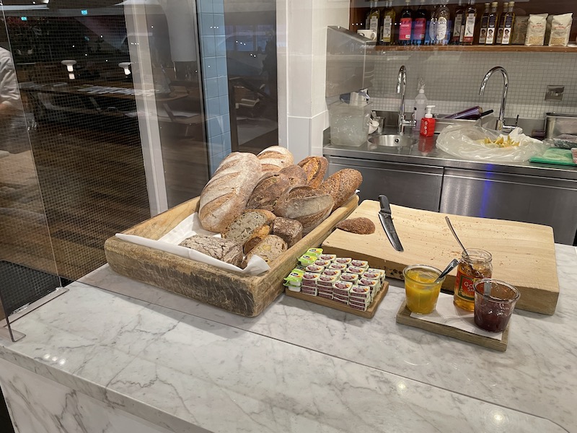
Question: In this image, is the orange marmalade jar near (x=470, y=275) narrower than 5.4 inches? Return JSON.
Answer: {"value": true}

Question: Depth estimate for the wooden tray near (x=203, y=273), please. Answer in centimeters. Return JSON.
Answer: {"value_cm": 130.8}

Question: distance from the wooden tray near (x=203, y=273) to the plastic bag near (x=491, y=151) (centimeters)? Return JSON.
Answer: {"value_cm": 168.2}

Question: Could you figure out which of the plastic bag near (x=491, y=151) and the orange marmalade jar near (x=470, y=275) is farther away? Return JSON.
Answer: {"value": "plastic bag"}

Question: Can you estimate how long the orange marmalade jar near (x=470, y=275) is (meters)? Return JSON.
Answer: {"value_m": 0.123}

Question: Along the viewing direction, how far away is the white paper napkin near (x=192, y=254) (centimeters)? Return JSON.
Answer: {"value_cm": 134.2}

